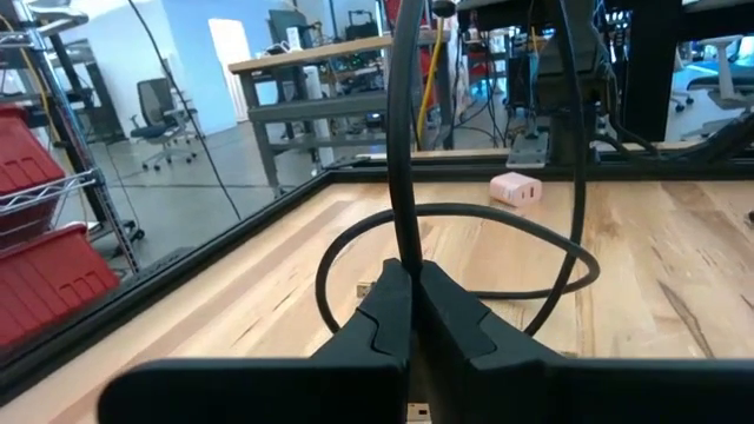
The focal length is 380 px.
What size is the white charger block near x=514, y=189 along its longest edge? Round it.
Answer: Looks like 2 in.
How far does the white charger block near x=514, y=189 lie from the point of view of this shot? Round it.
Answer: Roughly 16 in from the viewpoint.
